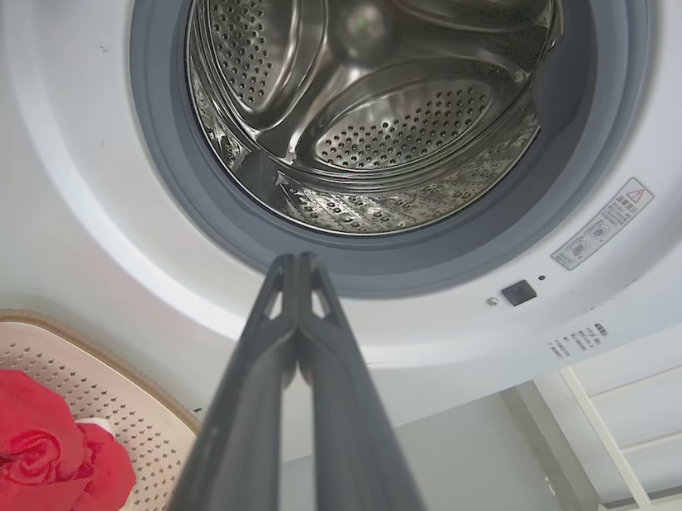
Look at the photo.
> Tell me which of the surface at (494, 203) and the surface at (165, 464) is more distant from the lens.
The surface at (165, 464)
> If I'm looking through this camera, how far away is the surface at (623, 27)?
24.1 cm
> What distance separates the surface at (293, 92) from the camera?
65.6 cm
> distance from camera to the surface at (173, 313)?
39.4 cm
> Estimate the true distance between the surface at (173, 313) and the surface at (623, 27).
41.3 cm
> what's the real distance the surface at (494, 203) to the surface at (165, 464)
44.2 cm
